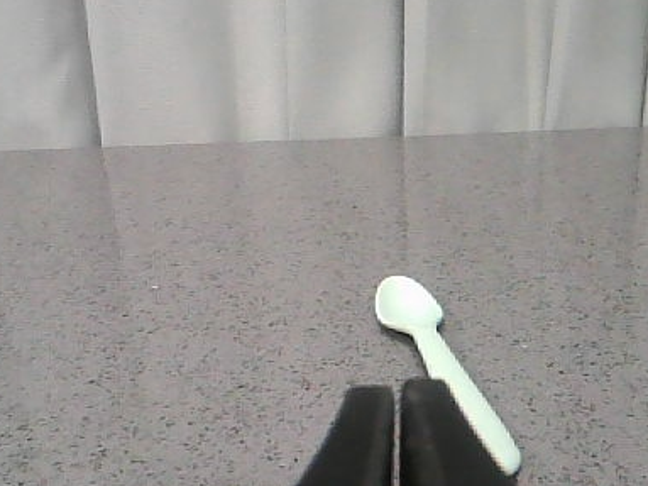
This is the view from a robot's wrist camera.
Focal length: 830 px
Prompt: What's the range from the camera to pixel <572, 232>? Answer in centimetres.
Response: Close to 53.6 cm.

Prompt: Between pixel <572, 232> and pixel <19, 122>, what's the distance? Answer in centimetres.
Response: Around 50.2 cm.

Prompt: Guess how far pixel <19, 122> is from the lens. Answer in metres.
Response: Its depth is about 0.775 m.

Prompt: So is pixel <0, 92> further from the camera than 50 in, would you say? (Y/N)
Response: N

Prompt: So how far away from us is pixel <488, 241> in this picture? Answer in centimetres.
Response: I'd estimate 52.6 cm.

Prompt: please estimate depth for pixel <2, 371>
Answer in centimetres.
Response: The camera is 40.7 cm from pixel <2, 371>.

